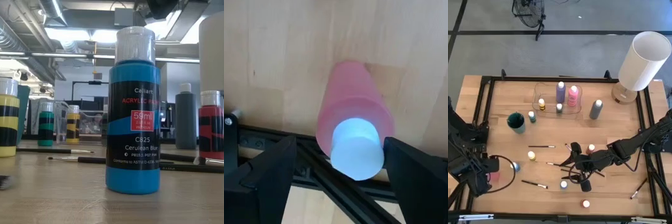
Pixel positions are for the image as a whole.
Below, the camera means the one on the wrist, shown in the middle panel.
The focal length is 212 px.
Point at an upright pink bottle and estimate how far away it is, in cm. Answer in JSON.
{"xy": [353, 116], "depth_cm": 12.2}
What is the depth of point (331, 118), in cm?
12.6
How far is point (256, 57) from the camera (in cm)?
25.4
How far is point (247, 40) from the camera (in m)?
0.25
